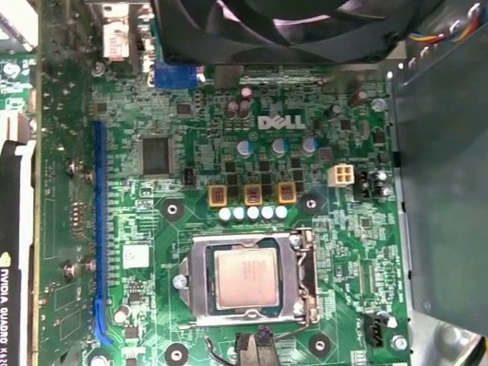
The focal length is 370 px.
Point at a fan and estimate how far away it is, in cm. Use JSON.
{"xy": [304, 8], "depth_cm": 11.8}
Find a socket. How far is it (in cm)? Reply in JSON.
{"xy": [249, 279], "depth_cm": 18.9}
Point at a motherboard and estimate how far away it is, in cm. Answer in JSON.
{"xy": [213, 155], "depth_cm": 20.1}
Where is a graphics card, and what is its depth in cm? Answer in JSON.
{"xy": [14, 265], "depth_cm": 11.9}
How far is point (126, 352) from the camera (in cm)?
18.6
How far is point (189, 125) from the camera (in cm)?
20.1
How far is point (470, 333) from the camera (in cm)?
20.1
